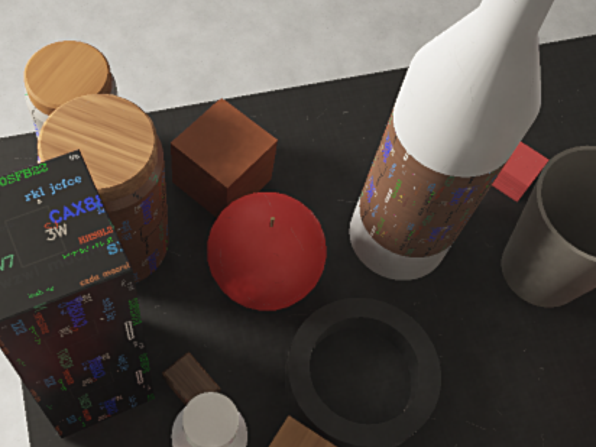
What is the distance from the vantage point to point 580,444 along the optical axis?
560 mm

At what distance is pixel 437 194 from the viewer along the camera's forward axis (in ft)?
1.610

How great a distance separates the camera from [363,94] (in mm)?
681

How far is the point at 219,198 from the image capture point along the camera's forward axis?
58.1 centimetres

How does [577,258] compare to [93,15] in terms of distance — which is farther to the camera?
[93,15]

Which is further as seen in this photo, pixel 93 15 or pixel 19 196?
pixel 93 15

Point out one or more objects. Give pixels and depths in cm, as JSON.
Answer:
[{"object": "cube", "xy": [222, 158], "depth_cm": 57.0}, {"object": "bottle", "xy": [209, 444], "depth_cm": 40.9}, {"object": "jar", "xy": [117, 169], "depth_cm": 46.0}]

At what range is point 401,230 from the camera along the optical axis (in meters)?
0.539

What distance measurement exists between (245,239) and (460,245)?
19.1 centimetres

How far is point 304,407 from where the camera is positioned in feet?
1.717

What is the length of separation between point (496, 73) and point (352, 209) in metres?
0.230

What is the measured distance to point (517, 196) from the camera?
643 mm

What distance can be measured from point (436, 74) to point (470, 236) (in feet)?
0.731

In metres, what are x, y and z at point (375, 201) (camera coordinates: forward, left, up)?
(0.542, -0.052, 0.015)

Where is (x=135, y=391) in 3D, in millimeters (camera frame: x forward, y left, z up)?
(502, 105, -109)

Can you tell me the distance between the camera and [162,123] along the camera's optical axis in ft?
2.113

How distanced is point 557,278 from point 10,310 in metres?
0.371
